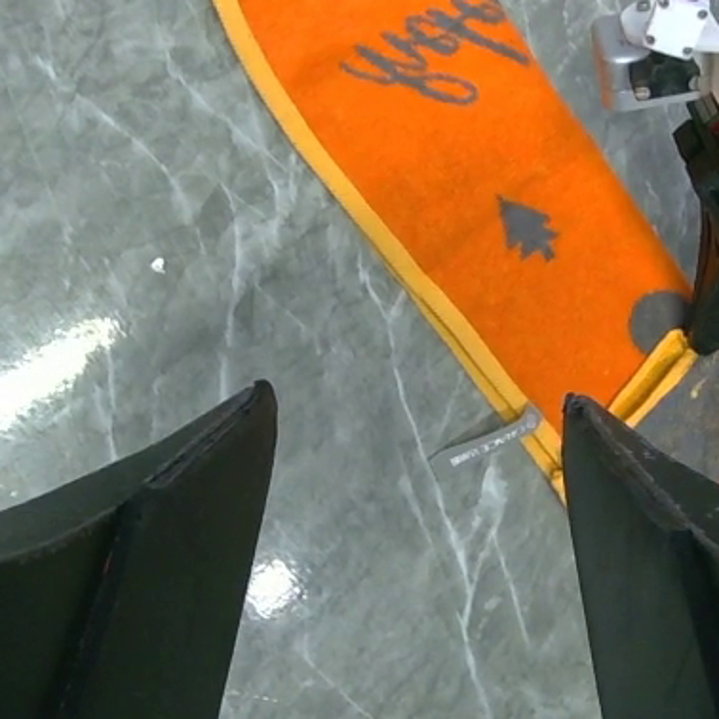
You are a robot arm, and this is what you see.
Query: I need to line up with the lettered orange towel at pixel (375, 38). How far sideways?
A) 30 mm right
B) 30 mm left
Result: B)
Query: In the direction the gripper is pointing, how far off is the lettered orange towel?
A) 161 mm
B) 235 mm
Result: B)
